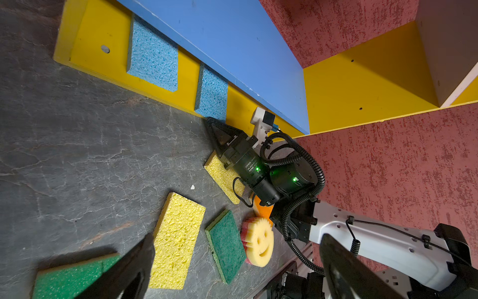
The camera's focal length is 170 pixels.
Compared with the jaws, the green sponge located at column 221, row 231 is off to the left.
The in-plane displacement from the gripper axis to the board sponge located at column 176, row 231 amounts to 9.4 cm to the left and 14.3 cm down.
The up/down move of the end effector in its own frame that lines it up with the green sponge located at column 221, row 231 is 20.3 cm down.
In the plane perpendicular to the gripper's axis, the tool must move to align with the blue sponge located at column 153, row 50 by 13.1 cm to the left and 9.8 cm up.
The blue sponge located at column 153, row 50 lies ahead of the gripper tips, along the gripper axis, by 24.7 cm.
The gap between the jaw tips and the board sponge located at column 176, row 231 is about 21.2 cm.
